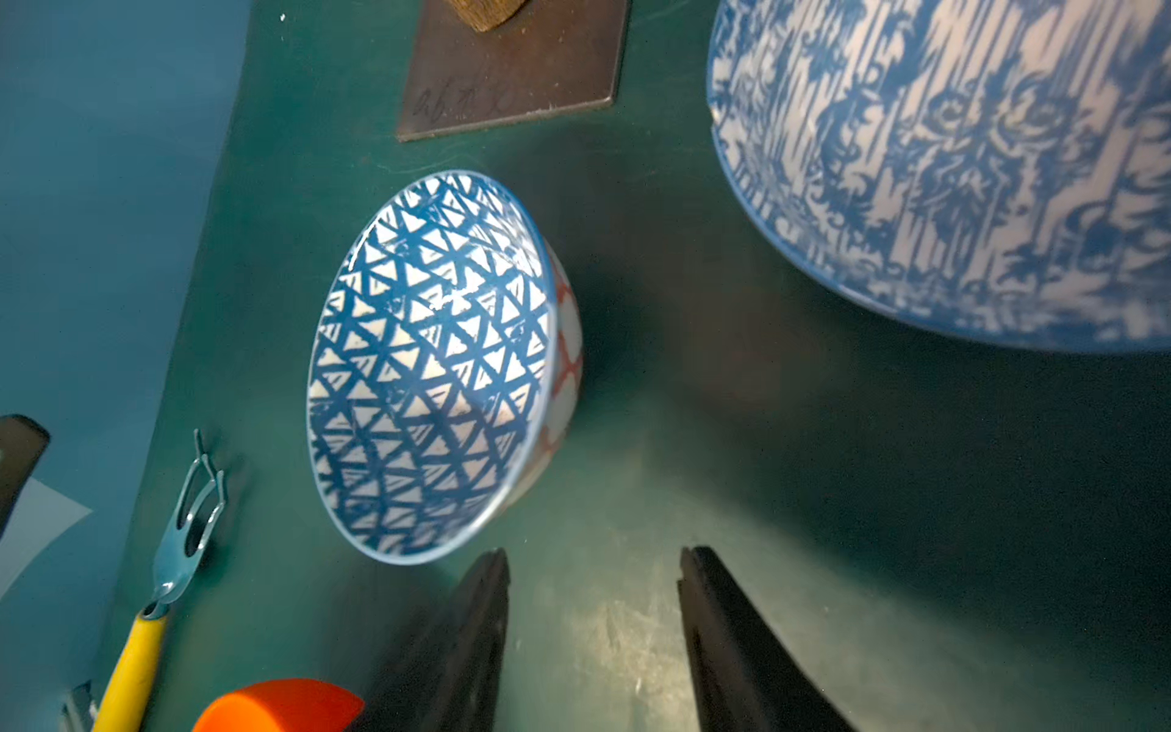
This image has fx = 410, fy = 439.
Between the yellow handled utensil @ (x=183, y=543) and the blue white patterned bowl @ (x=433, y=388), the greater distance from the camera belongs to the yellow handled utensil.
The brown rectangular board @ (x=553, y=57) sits 19.6 cm from the camera.
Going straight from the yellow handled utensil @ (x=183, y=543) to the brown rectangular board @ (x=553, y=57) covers 39.1 cm.
